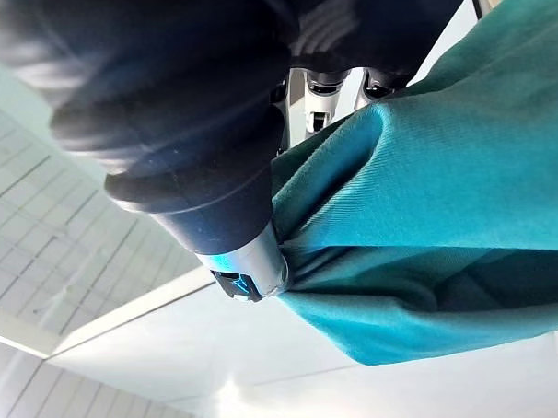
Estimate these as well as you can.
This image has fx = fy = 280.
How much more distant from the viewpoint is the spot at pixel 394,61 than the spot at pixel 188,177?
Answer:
Approx. 3.6 centimeters.
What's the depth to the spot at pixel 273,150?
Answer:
Approx. 6.4 centimeters.
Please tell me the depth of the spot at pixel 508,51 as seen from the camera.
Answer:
Approx. 7.4 centimeters.
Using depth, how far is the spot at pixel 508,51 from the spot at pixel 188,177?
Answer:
Approx. 8.9 centimeters.
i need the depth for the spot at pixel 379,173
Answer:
Approx. 7.1 centimeters.
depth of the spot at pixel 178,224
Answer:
Approx. 6.4 centimeters.
